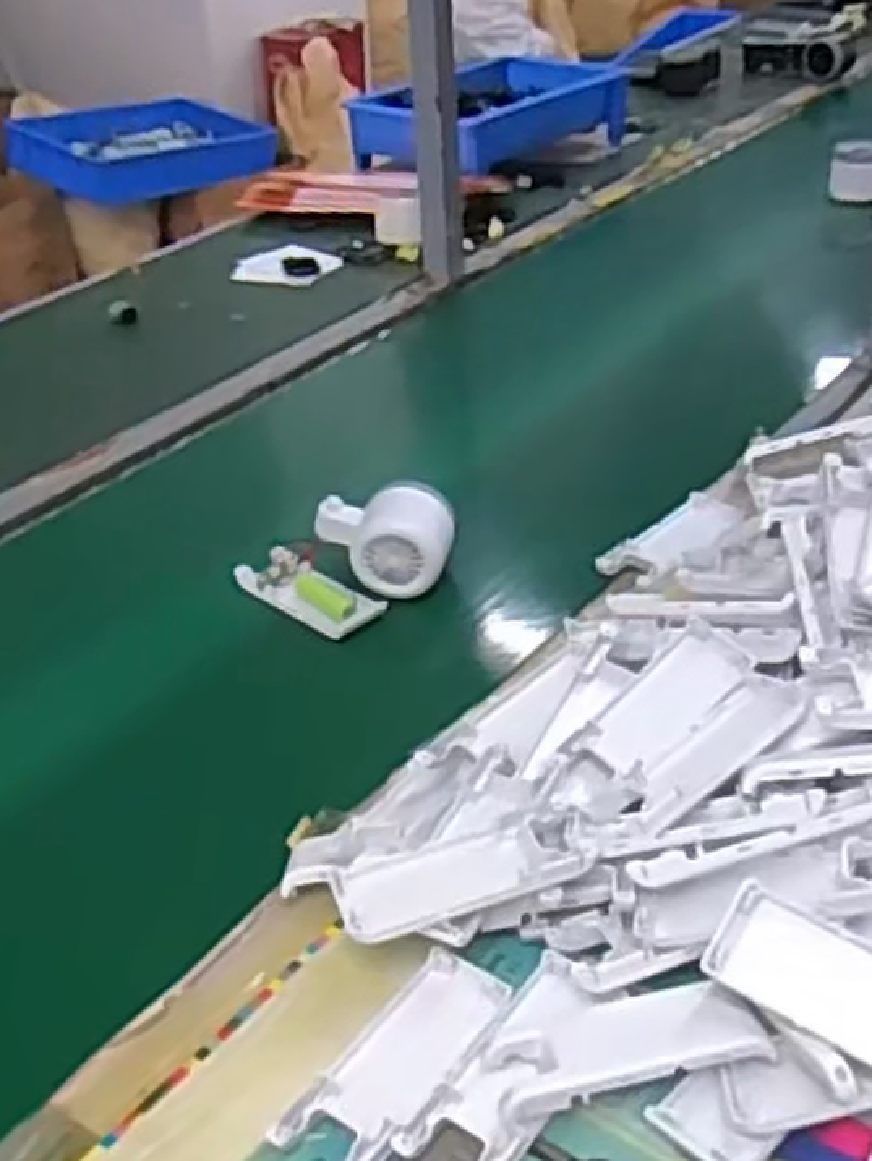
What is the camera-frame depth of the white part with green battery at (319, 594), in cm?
80.1
